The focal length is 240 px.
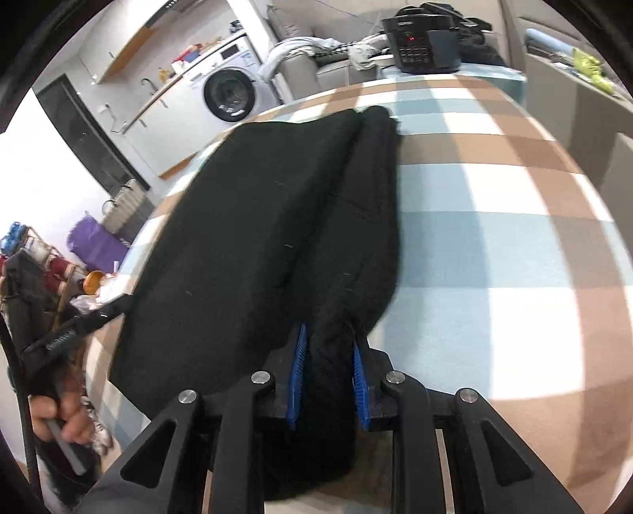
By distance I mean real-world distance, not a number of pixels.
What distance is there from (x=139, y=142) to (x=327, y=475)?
10.429 ft

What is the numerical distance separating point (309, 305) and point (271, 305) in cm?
2.4

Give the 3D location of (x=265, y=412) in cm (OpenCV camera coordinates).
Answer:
(-1.8, 4.3, 6.3)

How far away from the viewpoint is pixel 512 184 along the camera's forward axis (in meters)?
0.157

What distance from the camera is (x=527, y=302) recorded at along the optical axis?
0.111m

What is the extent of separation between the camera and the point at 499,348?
0.106m

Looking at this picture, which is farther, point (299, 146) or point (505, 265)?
point (299, 146)

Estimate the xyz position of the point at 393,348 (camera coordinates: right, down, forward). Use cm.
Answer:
(3.9, 4.4, 13.1)

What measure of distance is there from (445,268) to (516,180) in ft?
0.406

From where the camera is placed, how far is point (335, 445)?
0.327 feet

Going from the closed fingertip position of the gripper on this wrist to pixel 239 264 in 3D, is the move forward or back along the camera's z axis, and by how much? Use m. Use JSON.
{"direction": "forward", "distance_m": 0.046}

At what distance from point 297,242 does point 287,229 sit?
13mm

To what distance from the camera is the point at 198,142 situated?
1912 millimetres

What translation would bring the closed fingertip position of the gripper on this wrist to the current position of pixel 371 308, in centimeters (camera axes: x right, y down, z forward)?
(2.5, -1.5, 0.7)

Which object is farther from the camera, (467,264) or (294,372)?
(467,264)

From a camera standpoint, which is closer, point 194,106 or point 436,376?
point 436,376

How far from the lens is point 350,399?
0.357 ft

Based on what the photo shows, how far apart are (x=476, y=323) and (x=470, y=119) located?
0.886 ft

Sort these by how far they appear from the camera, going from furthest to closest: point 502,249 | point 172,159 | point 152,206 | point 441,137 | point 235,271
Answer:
1. point 172,159
2. point 152,206
3. point 441,137
4. point 235,271
5. point 502,249

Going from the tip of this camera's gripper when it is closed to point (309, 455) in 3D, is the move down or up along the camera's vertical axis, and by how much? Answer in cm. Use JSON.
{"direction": "down", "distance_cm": 5.6}

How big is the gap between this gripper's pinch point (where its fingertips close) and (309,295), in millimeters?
30

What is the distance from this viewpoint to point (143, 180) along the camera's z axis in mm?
2149

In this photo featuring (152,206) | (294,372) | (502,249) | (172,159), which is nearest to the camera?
(294,372)

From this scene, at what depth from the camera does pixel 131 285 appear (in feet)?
0.946

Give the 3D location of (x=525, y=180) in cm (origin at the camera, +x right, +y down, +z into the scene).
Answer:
(18.2, -8.3, 15.4)

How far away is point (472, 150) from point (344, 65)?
144.6 cm

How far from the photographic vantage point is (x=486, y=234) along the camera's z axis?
146 mm
